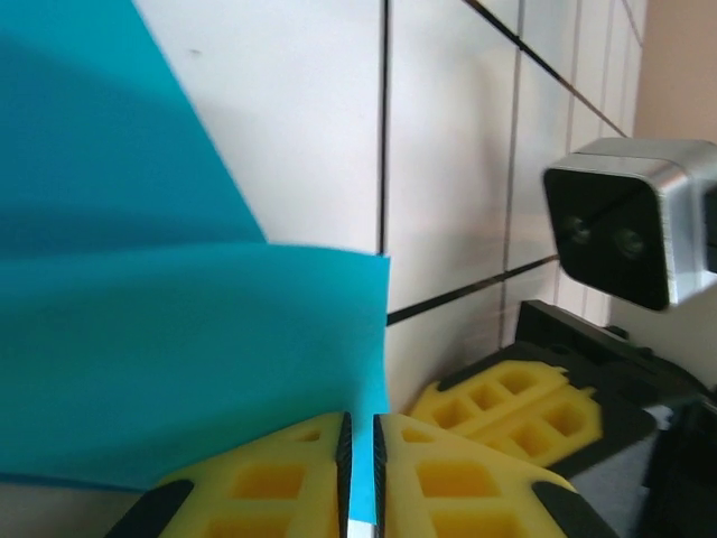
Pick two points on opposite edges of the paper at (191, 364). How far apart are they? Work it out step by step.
Real size ≈ 3.5 cm
Edge pixels: (183, 466), (201, 245)
Apparent size = √((201 − 183)² + (466 − 245)²) = 222 px
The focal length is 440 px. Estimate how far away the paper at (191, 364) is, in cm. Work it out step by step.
Depth = focal length × real size ÷ apparent size = 440 × 3.5 ÷ 222 = 6.9 cm
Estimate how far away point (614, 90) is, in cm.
37.6
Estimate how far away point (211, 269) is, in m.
0.067
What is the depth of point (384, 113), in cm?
11.6
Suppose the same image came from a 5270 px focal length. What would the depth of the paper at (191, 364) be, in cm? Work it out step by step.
Depth = focal length × real size ÷ apparent size = 5270 × 3.5 ÷ 222 = 83.1 cm
